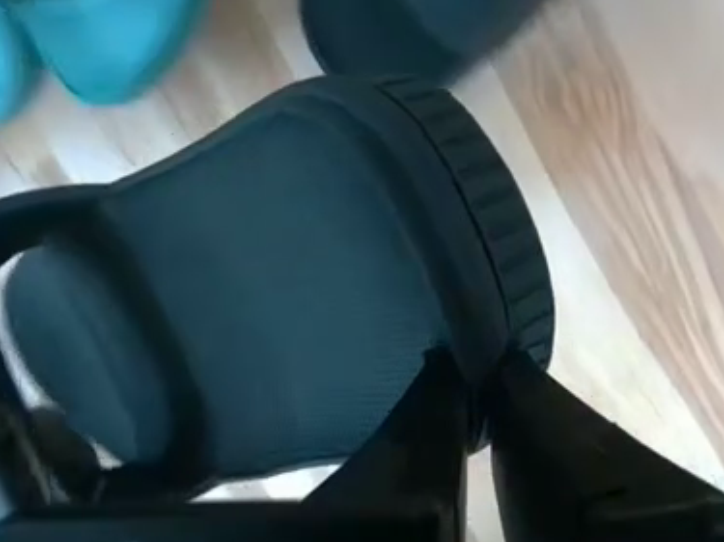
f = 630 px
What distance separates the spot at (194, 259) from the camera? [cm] 14.9
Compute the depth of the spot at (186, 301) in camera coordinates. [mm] 157
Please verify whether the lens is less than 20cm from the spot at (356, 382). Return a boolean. True
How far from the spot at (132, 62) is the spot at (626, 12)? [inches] 7.5
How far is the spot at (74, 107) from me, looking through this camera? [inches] 14.6
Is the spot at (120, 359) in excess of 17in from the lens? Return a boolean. False
